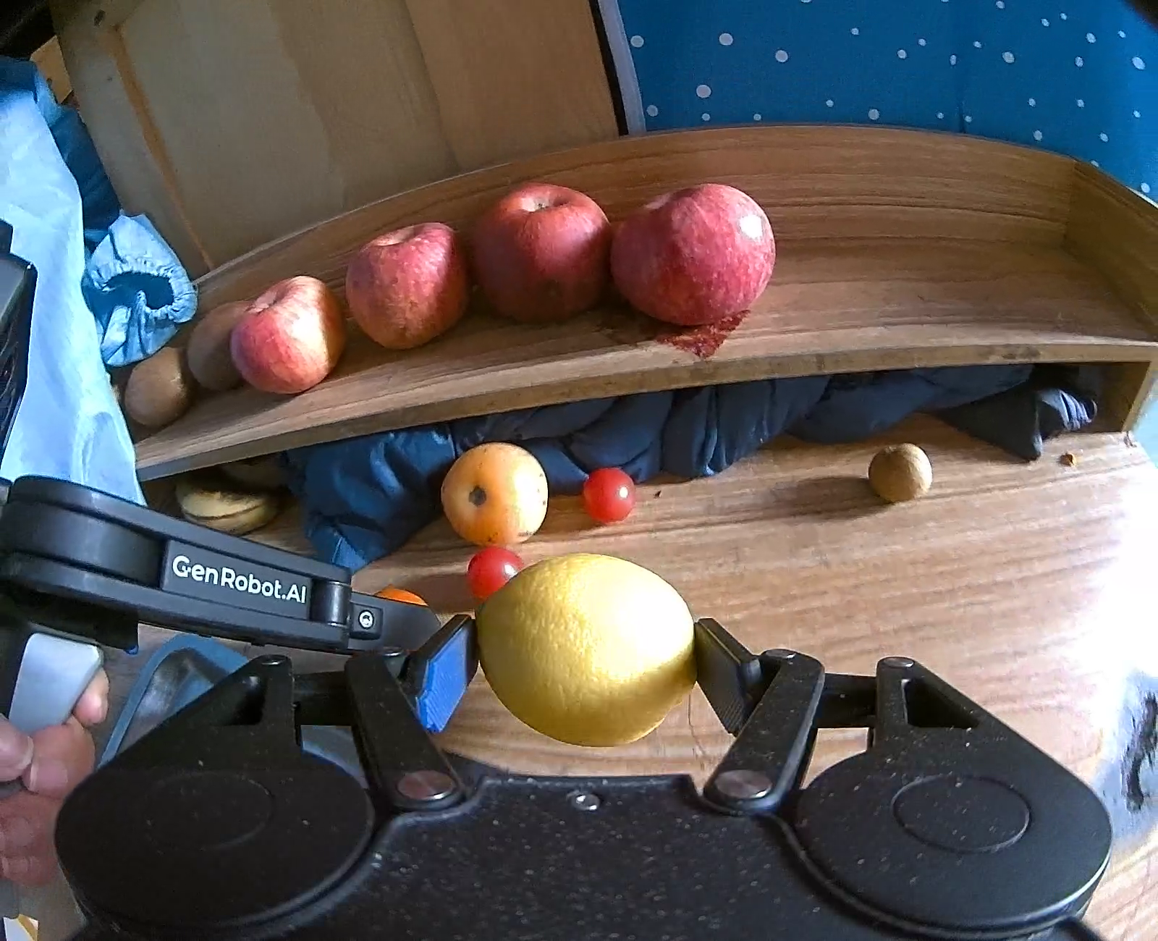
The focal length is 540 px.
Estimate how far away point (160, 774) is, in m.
0.04
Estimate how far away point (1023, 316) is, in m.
0.18
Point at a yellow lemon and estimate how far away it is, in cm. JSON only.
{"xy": [586, 648], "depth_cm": 11.3}
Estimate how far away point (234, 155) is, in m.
0.23
